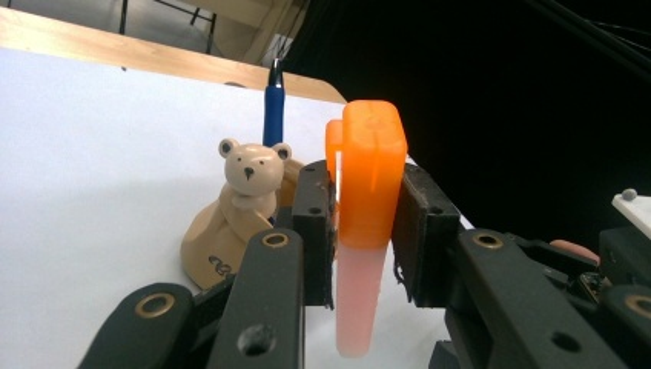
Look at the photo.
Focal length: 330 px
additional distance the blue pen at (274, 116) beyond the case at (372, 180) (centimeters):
10.5
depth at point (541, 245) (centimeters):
21.5
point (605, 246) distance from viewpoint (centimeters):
18.6
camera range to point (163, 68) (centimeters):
38.6
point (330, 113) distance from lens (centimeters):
50.8
